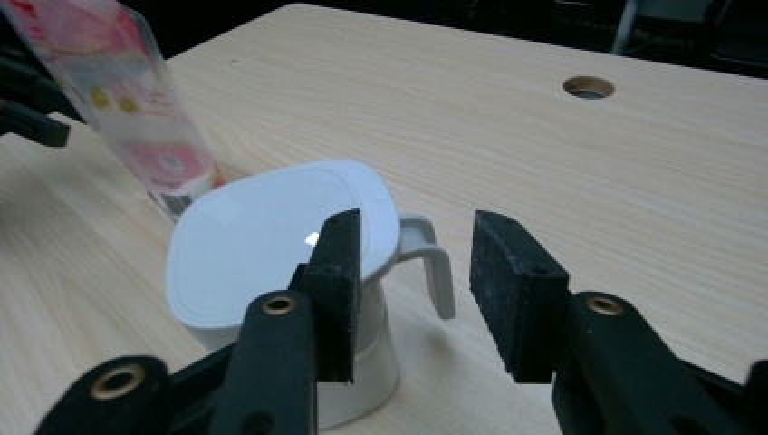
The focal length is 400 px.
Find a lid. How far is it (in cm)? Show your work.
Location: (247, 231)
Endpoints: (167, 276), (392, 200)
Size in the image = √((392 - 167)² + (276 - 200)²) = 237 px
True size ≈ 8.7 cm
Distance from the camera = focal length × true size / size in the image = 400 × 8.7 / 237 = 14.7 cm
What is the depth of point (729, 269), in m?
0.243
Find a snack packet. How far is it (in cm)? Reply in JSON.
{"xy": [89, 38], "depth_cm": 19.8}
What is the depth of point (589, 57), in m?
0.450
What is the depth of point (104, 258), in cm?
30.9
